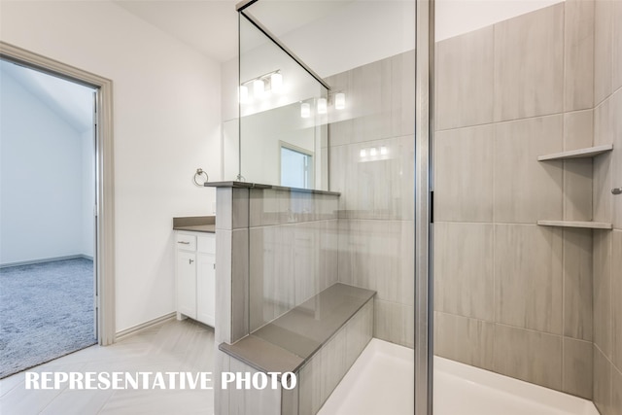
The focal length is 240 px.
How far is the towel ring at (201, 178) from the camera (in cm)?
257.9
